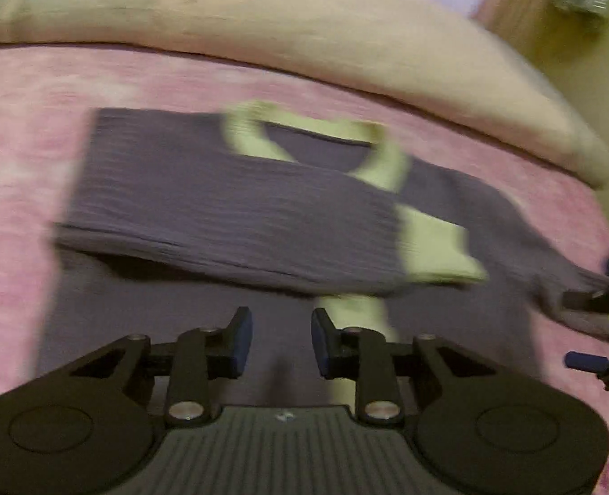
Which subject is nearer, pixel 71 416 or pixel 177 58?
pixel 71 416

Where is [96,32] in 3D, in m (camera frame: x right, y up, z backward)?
(-0.301, 0.313, -0.337)

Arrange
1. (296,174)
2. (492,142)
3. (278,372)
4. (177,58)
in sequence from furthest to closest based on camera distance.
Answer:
(492,142) > (177,58) > (296,174) > (278,372)

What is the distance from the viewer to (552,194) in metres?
0.516

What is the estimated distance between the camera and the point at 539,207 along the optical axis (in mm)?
464

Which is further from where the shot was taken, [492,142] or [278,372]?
[492,142]

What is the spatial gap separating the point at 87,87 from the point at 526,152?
0.778m

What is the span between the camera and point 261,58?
1.303ft

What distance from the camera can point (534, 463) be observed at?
0.040m

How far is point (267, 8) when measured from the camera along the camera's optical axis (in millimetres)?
367

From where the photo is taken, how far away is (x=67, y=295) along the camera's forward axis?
18.9cm

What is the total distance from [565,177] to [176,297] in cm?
84.4

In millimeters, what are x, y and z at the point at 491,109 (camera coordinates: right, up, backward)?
(309, 223, -447)

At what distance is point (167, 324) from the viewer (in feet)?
0.665

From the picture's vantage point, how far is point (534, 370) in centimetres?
28.3

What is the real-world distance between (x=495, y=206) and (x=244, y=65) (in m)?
0.384

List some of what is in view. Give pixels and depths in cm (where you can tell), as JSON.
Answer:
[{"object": "cream pillow", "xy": [336, 24], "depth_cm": 39.1}, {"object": "pink bedspread", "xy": [0, 136]}]

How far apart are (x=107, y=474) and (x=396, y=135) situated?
448mm
